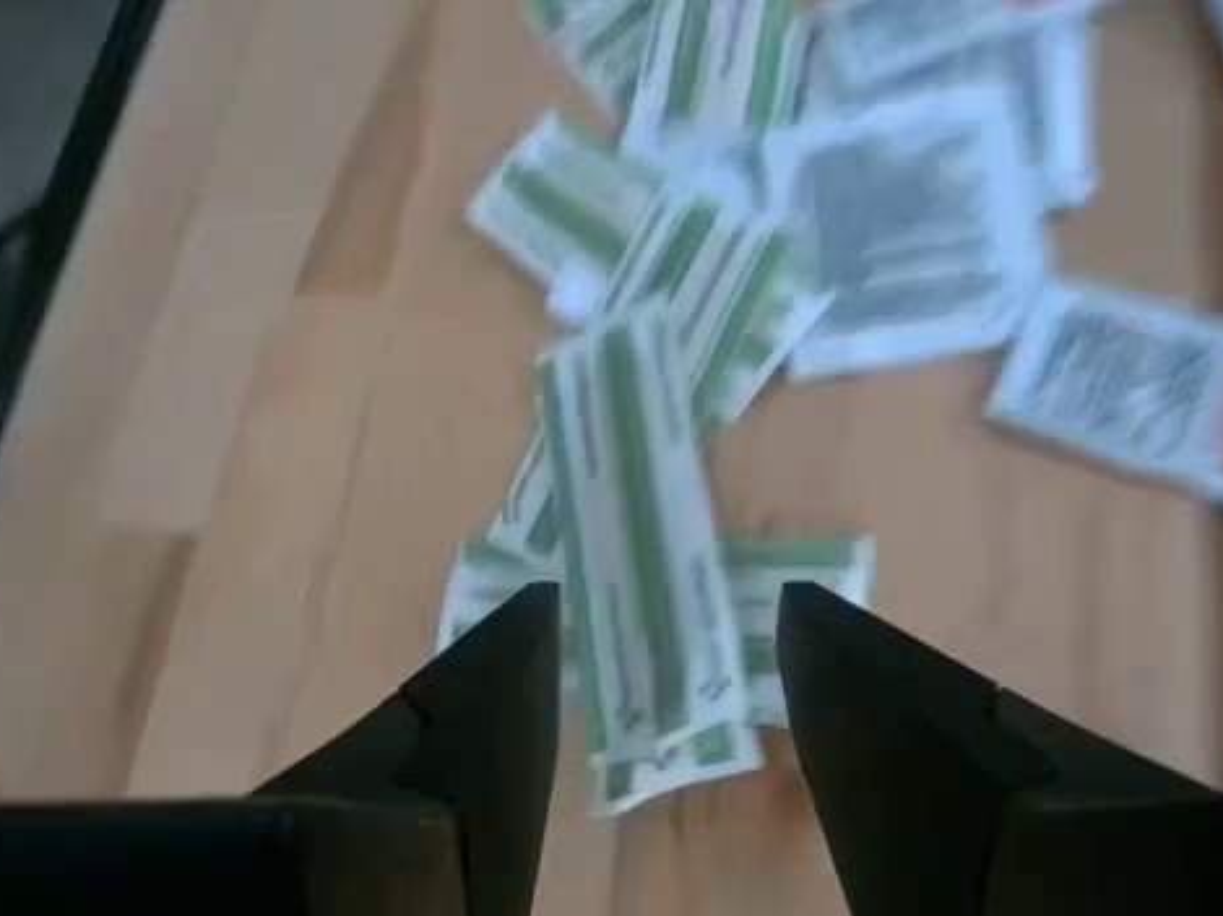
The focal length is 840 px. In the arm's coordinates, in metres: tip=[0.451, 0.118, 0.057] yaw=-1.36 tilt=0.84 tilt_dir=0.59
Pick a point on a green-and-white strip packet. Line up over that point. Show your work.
Green-and-white strip packet: at (657, 646)
Spot straight below the gripper: (771, 678)
Error right in the image ≈ -0.022 m
Error up in the image ≈ 0.007 m
Image right, in the arm's axes = (cos(yaw), sin(yaw)) = (cos(-1.36), sin(-1.36)) = (0.209, -0.978)
Image up, in the arm's axes = (-sin(yaw), cos(yaw)) = (0.978, 0.209)
Move = error right × image right + error up × image up = -0.022 × (0.209, -0.978) + 0.007 × (0.978, 0.209) = (0.002, 0.023) m
Goal = tip + move = (0.451, 0.118) + (0.002, 0.023) = (0.453, 0.141) m
Distance to move = √(0.002² + 0.023²) = 0.023 m
Lined up before the move (within 0.02 m)? 0.023 ≥ 0.02, so no
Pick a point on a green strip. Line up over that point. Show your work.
Green strip: at (641, 508)
Spot straight below the gripper: (771, 678)
Error right in the image ≈ -0.023 m
Error up in the image ≈ 0.035 m
Image right, in the arm's axes = (cos(yaw), sin(yaw)) = (cos(-1.36), sin(-1.36)) = (0.209, -0.978)
Image up, in the arm's axes = (-sin(yaw), cos(yaw)) = (0.978, 0.209)
Move = error right × image right + error up × image up = -0.023 × (0.209, -0.978) + 0.035 × (0.978, 0.209) = (0.029, 0.030) m
Goal = tip + move = (0.451, 0.118) + (0.029, 0.030) = (0.480, 0.148) m
Distance to move = √(0.029² + 0.030²) = 0.042 m
Lined up before the move (within 0.02 m)? 0.042 ≥ 0.02, so no
